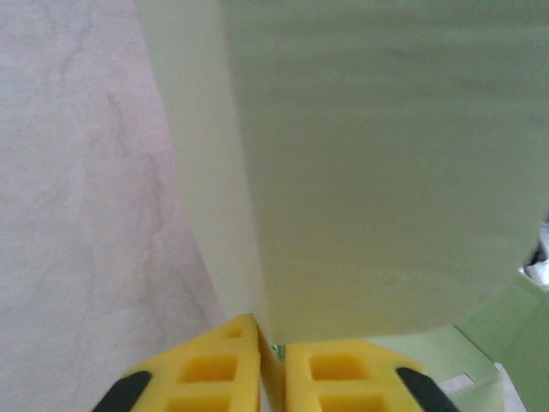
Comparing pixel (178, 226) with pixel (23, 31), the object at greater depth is pixel (23, 31).
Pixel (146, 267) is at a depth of 10.7 inches.
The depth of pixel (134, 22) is 18.3 inches.
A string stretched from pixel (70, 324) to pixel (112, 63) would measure 12.3 inches.
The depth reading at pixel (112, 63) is 15.9 inches.
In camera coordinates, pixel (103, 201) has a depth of 11.6 inches.
